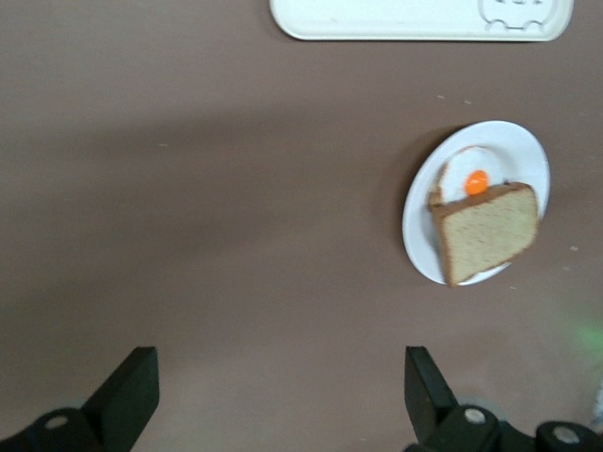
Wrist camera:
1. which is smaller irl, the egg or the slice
egg
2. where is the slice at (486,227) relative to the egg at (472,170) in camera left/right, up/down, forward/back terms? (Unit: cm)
right 1.9, then down 7.0, then forward 0.4
